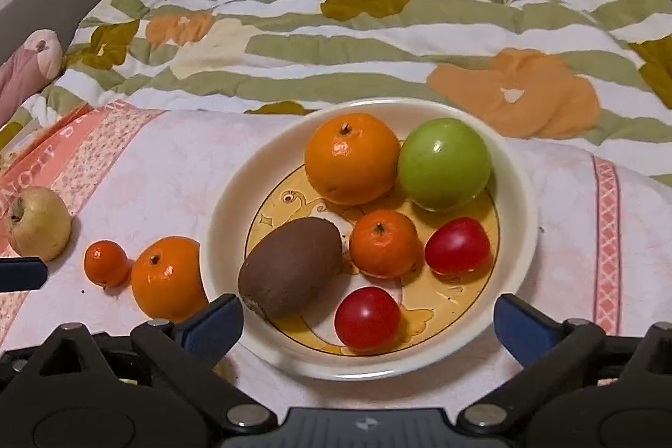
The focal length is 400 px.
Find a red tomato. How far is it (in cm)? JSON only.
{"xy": [366, 315], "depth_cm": 19.0}
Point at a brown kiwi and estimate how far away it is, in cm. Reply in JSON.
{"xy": [285, 271], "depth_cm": 20.2}
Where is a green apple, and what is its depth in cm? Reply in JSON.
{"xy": [444, 161], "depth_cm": 21.9}
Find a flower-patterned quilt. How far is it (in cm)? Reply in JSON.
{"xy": [570, 47], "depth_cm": 60.1}
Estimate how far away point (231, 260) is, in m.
0.242
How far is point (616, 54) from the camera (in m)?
0.565
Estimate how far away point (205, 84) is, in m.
0.821
